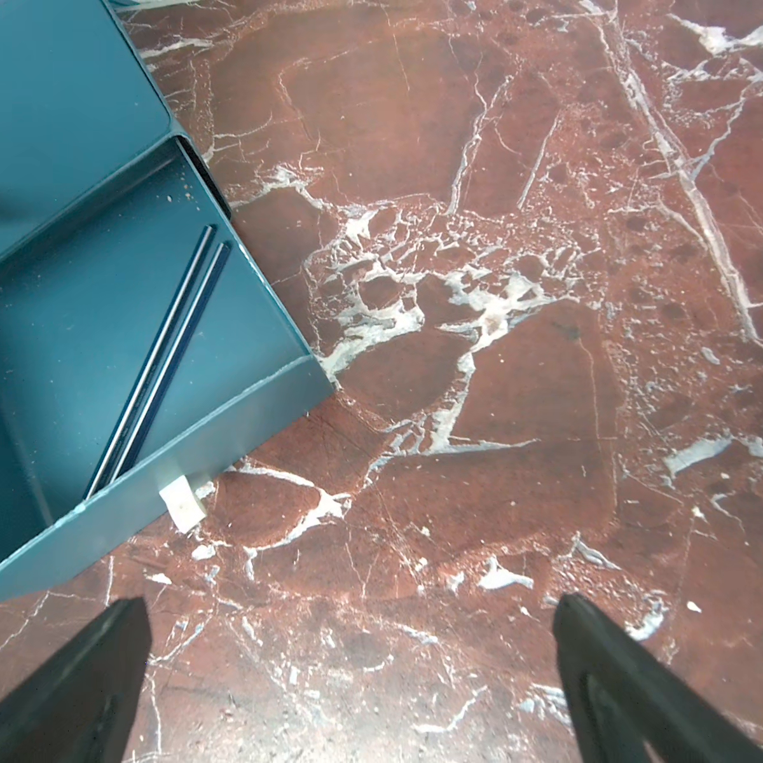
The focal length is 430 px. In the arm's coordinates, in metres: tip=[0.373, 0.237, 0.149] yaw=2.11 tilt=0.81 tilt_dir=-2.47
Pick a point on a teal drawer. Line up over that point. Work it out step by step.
Teal drawer: at (16, 367)
Where the gripper would land: (385, 573)
Error right in the image ≈ -0.234 m
Error up in the image ≈ 0.112 m
Image right, in the arm's axes = (cos(yaw), sin(yaw)) = (cos(2.11), sin(2.11)) = (-0.513, 0.858)
Image up, in the arm's axes = (-sin(yaw), cos(yaw)) = (-0.858, -0.513)
Move = error right × image right + error up × image up = -0.234 × (-0.513, 0.858) + 0.112 × (-0.858, -0.513) = (0.024, -0.258) m
New position = tip + move = (0.373, 0.237) + (0.024, -0.258) = (0.397, -0.021) m
Length of the move = √(0.024² + (-0.258)²) = 0.259 m
Lined up to begin with (within 0.02 m)? 0.259 ≥ 0.02, so no
